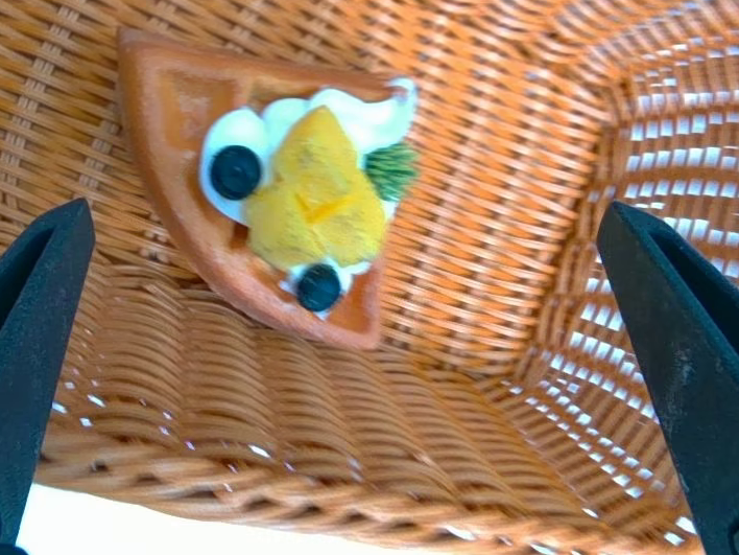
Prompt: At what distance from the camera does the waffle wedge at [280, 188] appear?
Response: 0.166 metres

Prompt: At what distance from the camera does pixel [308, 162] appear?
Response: 0.165 metres

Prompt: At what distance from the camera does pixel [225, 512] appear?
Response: 0.146 metres

